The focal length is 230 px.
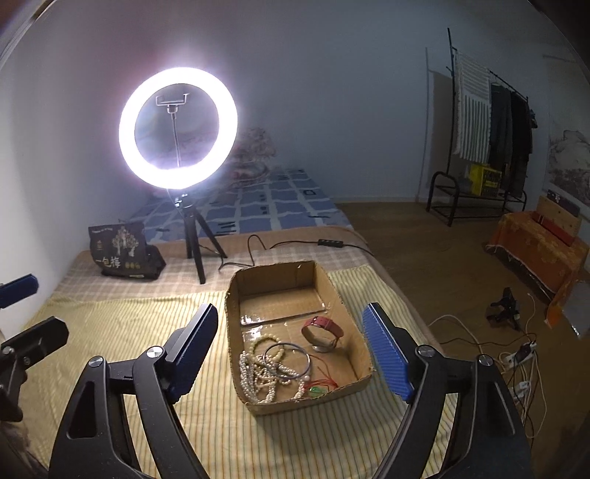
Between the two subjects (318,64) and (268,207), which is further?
(318,64)

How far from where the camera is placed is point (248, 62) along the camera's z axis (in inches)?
47.72

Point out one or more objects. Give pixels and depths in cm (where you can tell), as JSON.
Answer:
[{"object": "lit ring light", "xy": [178, 127]}, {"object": "red watch", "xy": [325, 330]}, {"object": "black printed bag", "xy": [122, 252], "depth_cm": 46.3}, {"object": "yellow striped cloth", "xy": [122, 324], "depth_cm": 35.4}, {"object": "shallow cardboard box", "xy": [236, 295], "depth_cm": 41.6}, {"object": "thin metal bangle", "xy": [288, 359]}]

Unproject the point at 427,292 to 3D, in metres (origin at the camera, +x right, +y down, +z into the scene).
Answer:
(0.636, 0.221, 0.896)

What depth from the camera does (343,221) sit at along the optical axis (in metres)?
0.79

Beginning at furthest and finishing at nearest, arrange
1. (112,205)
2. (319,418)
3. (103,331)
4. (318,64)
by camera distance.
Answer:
(318,64) → (112,205) → (103,331) → (319,418)

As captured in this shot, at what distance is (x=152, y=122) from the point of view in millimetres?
348

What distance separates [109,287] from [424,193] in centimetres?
236.8

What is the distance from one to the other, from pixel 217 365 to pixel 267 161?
1.08 m

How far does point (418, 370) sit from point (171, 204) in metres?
1.18

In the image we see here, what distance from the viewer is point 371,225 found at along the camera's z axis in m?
1.50

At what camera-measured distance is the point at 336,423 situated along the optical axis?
222 mm

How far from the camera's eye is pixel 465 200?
1.77 m

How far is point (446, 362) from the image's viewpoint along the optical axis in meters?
0.06

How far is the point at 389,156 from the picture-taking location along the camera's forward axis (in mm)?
1708

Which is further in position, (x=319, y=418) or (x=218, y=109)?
(x=218, y=109)

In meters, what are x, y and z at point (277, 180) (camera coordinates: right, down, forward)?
(-0.079, -0.386, 1.326)

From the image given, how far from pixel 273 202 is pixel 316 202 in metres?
0.19
